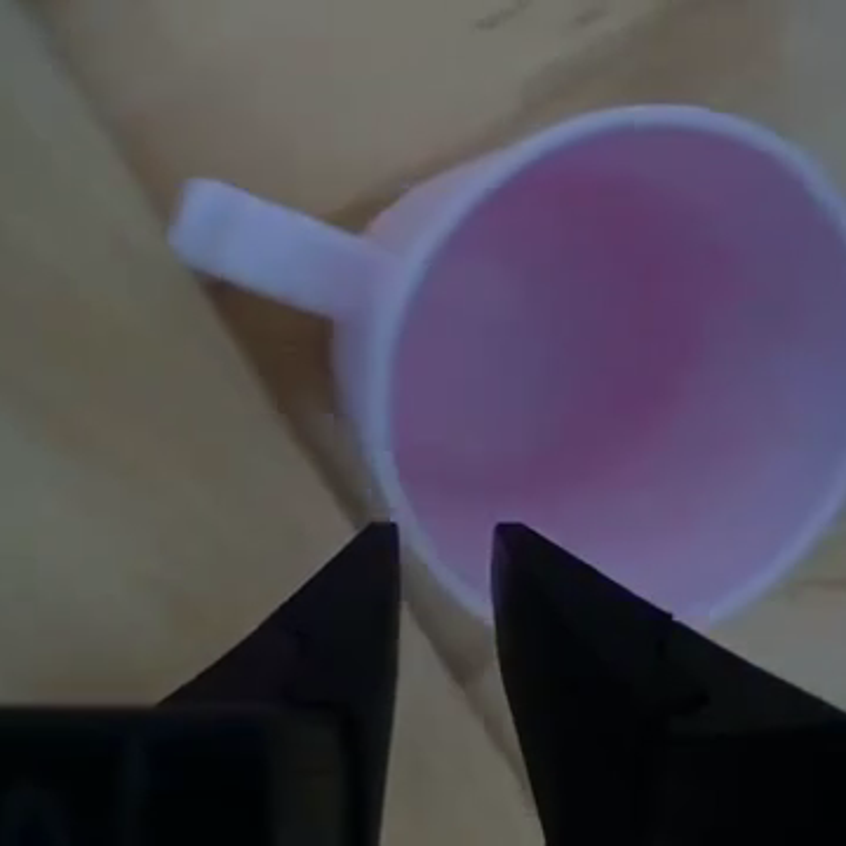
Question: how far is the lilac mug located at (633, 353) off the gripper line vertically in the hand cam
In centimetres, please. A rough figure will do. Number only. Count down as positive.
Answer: -1

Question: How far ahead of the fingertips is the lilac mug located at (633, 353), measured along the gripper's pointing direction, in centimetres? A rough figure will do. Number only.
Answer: 8

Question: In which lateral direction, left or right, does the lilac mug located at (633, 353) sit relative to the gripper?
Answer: right

